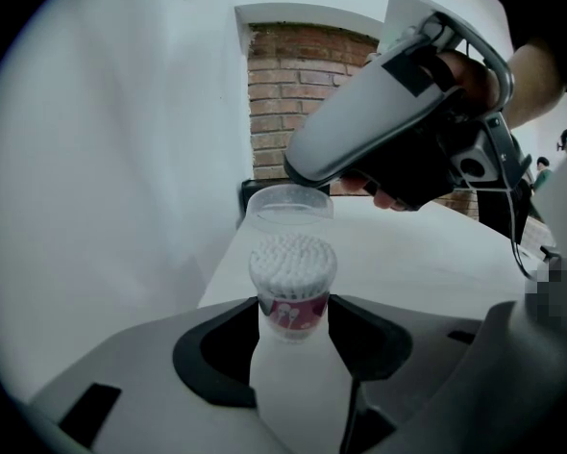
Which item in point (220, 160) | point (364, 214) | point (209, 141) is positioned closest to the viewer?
point (209, 141)

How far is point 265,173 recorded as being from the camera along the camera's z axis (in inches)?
19.29

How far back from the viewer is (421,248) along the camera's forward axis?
192 millimetres

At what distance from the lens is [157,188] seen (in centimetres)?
14.1

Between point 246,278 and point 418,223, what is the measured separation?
1.342 feet

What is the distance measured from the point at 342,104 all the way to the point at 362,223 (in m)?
0.301

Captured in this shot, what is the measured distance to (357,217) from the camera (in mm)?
328

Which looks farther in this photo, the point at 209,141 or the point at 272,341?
the point at 209,141

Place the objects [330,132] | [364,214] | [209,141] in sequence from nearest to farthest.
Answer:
[330,132] → [209,141] → [364,214]

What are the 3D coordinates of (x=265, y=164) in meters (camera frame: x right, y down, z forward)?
(-0.063, -0.215, 0.478)

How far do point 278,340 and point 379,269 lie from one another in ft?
0.488

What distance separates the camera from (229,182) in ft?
1.075

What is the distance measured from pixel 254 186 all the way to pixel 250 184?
0.025 meters

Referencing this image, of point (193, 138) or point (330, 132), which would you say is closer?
point (330, 132)

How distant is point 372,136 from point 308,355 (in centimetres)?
13.6

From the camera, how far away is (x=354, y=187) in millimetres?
81

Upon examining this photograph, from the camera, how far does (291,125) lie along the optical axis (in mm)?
428

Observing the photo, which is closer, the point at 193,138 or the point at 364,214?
the point at 193,138

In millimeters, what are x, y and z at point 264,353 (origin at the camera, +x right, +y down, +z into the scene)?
(-15, 96, 89)

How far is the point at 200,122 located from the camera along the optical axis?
206 millimetres

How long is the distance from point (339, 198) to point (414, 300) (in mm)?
427

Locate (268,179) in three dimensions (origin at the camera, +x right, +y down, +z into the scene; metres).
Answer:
(-0.051, -0.160, 0.473)

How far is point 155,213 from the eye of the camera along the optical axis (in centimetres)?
14.0
